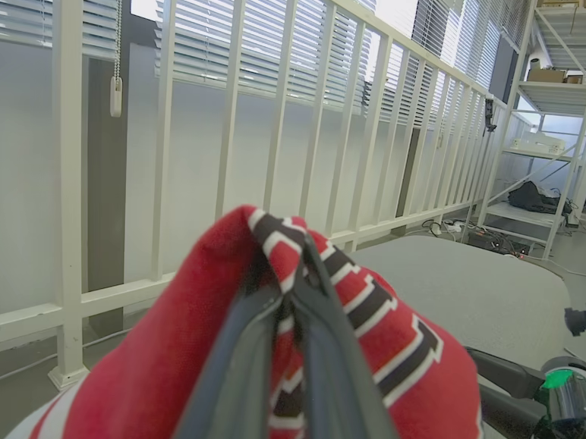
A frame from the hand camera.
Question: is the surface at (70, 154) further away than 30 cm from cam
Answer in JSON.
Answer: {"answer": true}

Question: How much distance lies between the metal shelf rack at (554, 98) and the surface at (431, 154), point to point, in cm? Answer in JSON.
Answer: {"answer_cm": 167.0}

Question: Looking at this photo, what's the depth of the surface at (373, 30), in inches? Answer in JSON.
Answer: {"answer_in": 61.8}

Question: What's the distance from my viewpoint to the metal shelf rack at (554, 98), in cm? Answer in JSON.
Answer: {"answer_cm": 329.4}

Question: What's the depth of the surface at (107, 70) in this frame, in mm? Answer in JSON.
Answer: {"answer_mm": 788}

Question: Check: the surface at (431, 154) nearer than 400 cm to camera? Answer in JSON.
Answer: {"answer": true}

